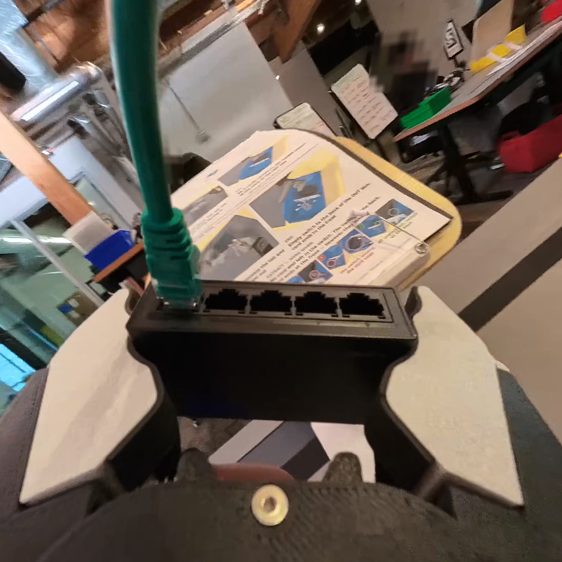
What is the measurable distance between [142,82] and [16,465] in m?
0.078

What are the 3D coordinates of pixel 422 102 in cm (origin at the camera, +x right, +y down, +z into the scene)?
(107.2, -133.9, 237.2)

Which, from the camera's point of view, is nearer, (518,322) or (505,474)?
(505,474)

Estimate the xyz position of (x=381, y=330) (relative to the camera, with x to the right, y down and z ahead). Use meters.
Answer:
(0.029, 0.015, 0.085)

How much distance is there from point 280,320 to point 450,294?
491 mm

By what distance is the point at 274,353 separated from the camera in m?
0.086

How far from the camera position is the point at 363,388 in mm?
94

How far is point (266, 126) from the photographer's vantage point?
4.465 m

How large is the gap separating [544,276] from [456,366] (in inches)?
17.74

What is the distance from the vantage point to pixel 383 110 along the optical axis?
1.574 m

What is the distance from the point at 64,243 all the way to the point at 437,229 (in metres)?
5.946

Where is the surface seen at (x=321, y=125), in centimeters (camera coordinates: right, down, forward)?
(18.9, -74.2, 148.2)

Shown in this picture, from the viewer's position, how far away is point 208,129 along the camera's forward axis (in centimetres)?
425.8

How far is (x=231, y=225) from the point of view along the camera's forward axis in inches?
15.15

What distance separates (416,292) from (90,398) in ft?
0.366

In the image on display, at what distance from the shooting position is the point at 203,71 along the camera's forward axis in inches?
163.97

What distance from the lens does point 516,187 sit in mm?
2199

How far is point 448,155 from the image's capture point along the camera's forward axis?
229.9cm

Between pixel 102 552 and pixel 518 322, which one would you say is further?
pixel 518 322

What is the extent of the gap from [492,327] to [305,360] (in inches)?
15.87
